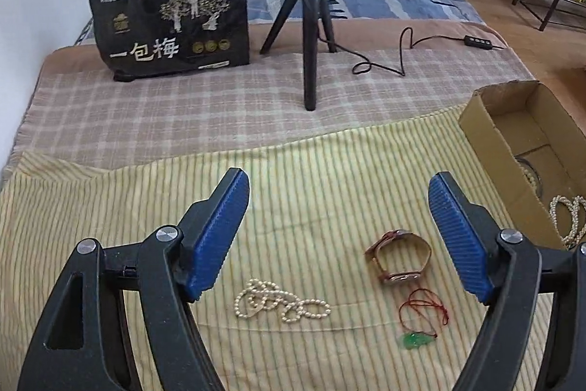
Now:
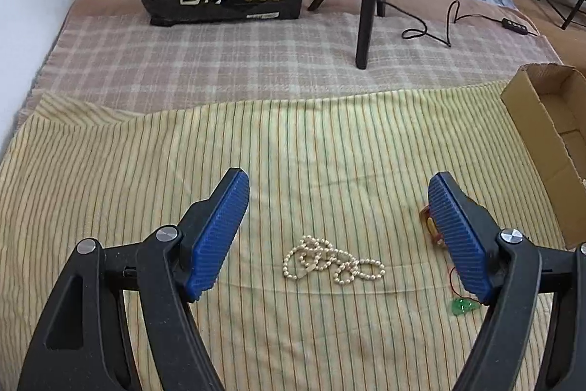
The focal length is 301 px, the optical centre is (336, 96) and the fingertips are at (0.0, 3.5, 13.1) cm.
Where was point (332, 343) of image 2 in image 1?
[284, 375]
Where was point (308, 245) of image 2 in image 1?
[255, 288]
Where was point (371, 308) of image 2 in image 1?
[319, 344]
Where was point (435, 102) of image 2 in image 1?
[384, 138]
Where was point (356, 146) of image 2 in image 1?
[300, 191]
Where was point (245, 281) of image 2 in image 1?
[202, 319]
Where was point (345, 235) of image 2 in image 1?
[290, 278]
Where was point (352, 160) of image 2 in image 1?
[296, 206]
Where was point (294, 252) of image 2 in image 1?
[244, 294]
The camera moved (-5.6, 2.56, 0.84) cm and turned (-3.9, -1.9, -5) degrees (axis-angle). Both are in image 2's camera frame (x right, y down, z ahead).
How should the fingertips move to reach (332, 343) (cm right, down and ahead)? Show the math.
Match in image 1: (284, 375)
Lens distortion: too large to triangulate
Depth by eye ≈ 18.0 cm
Right of the camera ≈ -0.3 cm
Down from the camera ≈ 19.8 cm
Offset = (right, down, depth) − fingertips = (-0.3, 19.8, 18.0) − (0.0, 3.5, 13.1) = (-0.3, 16.3, 4.9) cm
Would closing now pinch that exact spot? no
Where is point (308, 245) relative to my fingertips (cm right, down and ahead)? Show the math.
Match in image 1: (255, 288)
Lens distortion: too large to triangulate
Depth by eye ≈ 23.3 cm
Right of the camera ≈ -2.4 cm
Down from the camera ≈ 12.8 cm
Offset = (right, down, depth) − fingertips = (-2.4, 12.8, 23.3) − (0.0, 3.5, 13.1) = (-2.4, 9.3, 10.2) cm
Would closing now pinch that exact spot? no
